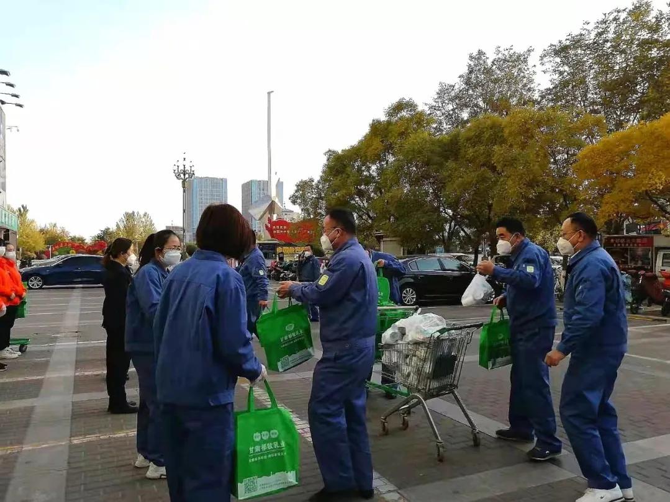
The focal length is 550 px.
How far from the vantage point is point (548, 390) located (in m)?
4.39

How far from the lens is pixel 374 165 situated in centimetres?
2834

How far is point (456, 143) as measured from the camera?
2314 cm

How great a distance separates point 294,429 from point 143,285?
5.68 ft

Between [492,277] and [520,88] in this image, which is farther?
[520,88]

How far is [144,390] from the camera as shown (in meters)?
4.02

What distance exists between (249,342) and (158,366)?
438mm

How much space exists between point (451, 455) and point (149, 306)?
260 cm

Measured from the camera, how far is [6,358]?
8.59 m

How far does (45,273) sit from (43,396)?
65.2 feet

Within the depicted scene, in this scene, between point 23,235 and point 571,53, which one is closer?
point 571,53

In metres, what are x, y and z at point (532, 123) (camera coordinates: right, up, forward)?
(6.69, 4.33, 18.70)

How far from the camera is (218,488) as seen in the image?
2487 mm

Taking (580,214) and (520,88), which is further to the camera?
(520,88)

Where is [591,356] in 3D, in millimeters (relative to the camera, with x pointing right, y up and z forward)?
(1633, -672, 3515)

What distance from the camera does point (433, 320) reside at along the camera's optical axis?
4.48 metres

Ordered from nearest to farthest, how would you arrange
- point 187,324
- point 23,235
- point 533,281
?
1. point 187,324
2. point 533,281
3. point 23,235

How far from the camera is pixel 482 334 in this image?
461 cm

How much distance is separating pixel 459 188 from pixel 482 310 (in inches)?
278

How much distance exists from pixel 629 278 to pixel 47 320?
15062mm

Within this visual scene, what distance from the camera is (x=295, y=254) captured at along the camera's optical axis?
34.2 metres

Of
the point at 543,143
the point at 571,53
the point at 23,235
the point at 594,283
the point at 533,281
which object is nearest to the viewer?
the point at 594,283

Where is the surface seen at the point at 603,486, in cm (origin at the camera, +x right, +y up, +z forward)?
(168, -147, 345)
